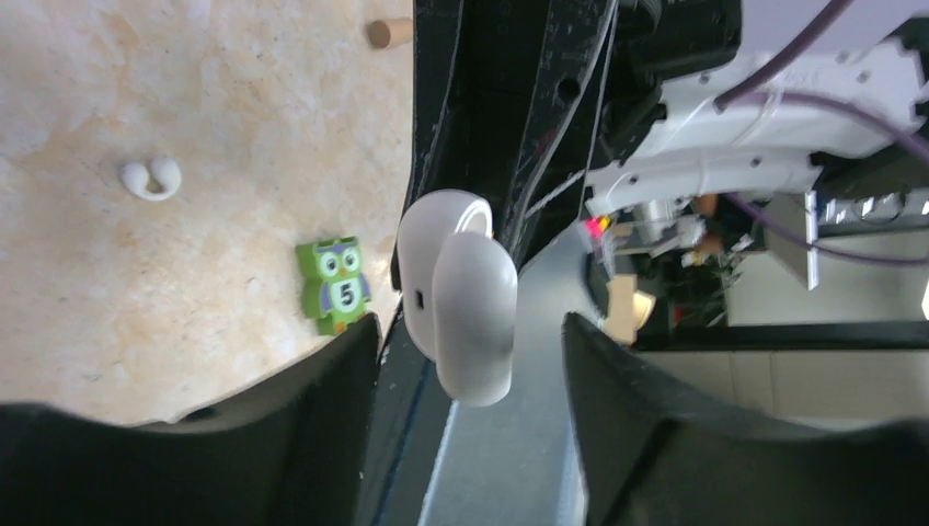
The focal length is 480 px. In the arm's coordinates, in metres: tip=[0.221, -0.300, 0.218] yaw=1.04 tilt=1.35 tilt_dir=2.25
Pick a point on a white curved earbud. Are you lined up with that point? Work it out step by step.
White curved earbud: at (165, 170)
Where the gripper would land, going straight down: (155, 354)
Error right in the image ≈ -0.020 m (measured parallel to the ground, though from here the point appears right of the landing spot)
Error up in the image ≈ 0.097 m
Image right, in the arm's axes = (cos(yaw), sin(yaw)) = (cos(1.04), sin(1.04)) = (0.506, 0.862)
Image up, in the arm's axes = (-sin(yaw), cos(yaw)) = (-0.862, 0.506)
Move = error right * image right + error up * image up = -0.020 * (0.506, 0.862) + 0.097 * (-0.862, 0.506) = (-0.094, 0.032) m
Goal = tip + move = (0.221, -0.300) + (-0.094, 0.032) = (0.127, -0.268) m
Length of the move = sqrt((-0.094)^2 + 0.032^2) = 0.099 m
Lined up (within 0.02 m)? 0.099 >= 0.02, so no
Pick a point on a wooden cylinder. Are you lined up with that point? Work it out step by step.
Wooden cylinder: at (388, 32)
Where the gripper would land, going straight down: (155, 354)
Error right in the image ≈ 0.132 m
Error up in the image ≈ 0.300 m
Image right, in the arm's axes = (cos(yaw), sin(yaw)) = (cos(1.04), sin(1.04)) = (0.506, 0.862)
Image up, in the arm's axes = (-sin(yaw), cos(yaw)) = (-0.862, 0.506)
Move = error right * image right + error up * image up = 0.132 * (0.506, 0.862) + 0.300 * (-0.862, 0.506) = (-0.192, 0.266) m
Goal = tip + move = (0.221, -0.300) + (-0.192, 0.266) = (0.029, -0.034) m
Length of the move = sqrt((-0.192)^2 + 0.266^2) = 0.328 m
Lined up (within 0.02 m)? 0.328 >= 0.02, so no
